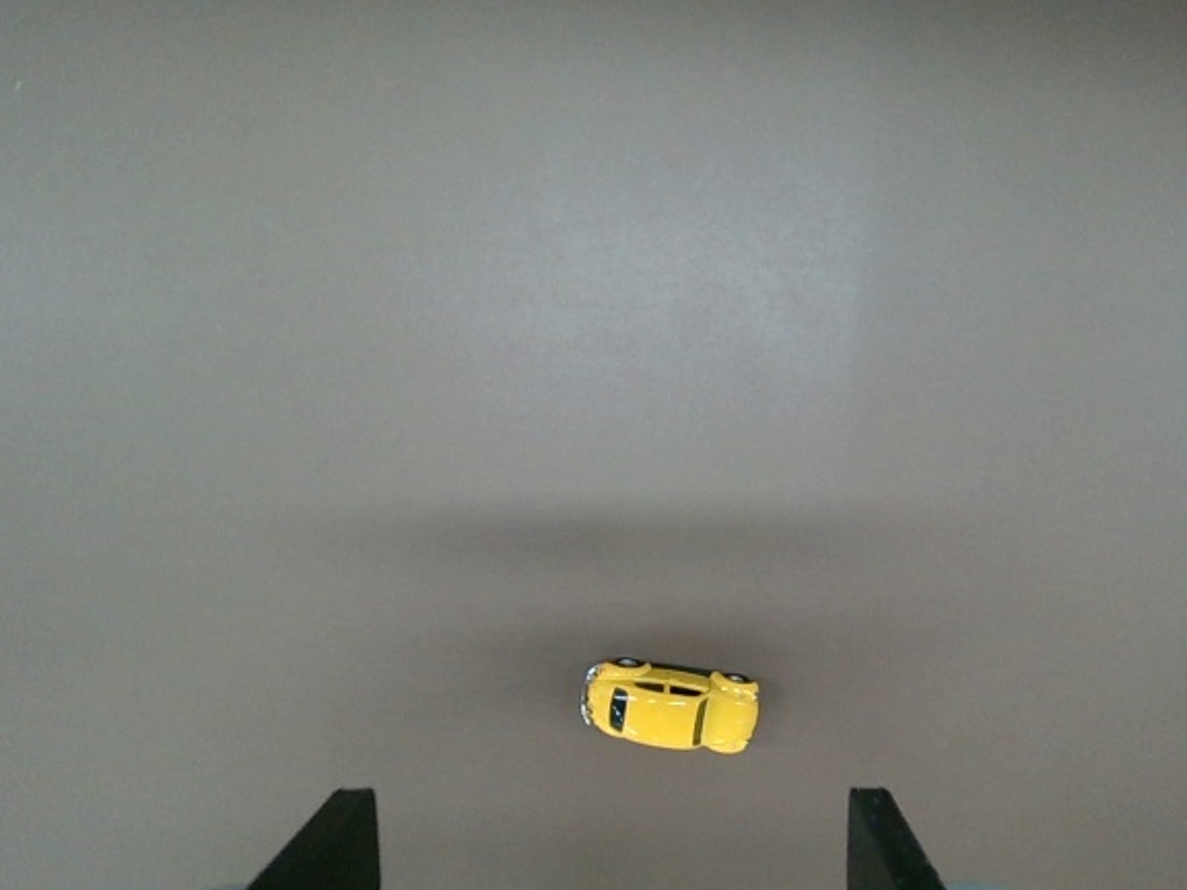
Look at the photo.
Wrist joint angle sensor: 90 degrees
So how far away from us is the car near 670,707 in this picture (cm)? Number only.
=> 47.2
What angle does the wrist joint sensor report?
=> The wrist joint sensor reports 90 degrees.
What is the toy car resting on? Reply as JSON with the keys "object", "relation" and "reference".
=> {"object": "toy car", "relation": "on", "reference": "plain grey surface"}
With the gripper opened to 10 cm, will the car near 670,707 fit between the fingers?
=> Yes.
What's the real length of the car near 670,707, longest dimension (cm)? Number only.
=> 10.8
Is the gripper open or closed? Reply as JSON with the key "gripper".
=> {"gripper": "open"}
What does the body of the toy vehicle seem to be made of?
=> Glossy painted metal or plastic
